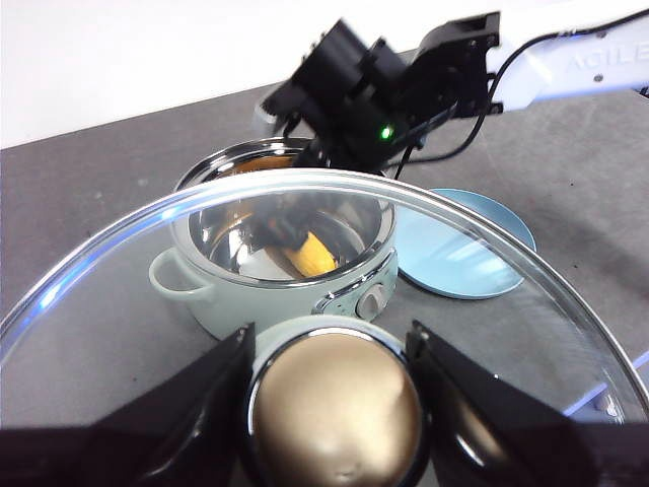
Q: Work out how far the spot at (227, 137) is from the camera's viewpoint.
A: About 0.812 m.
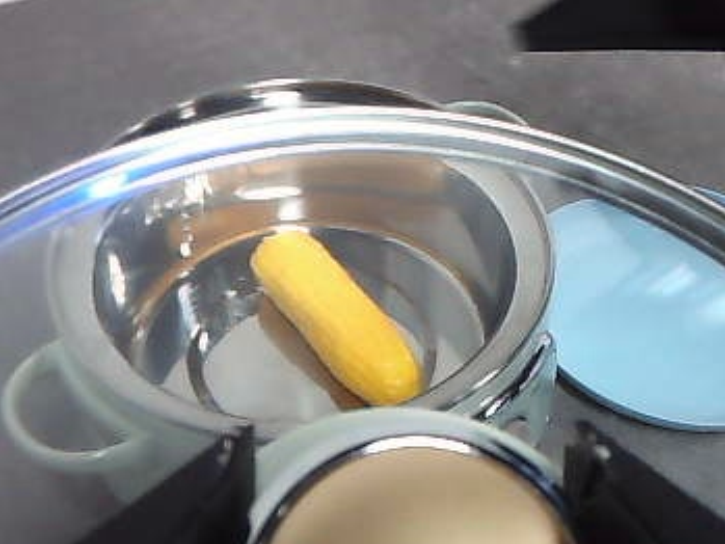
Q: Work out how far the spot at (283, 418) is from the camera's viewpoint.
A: About 0.493 m.
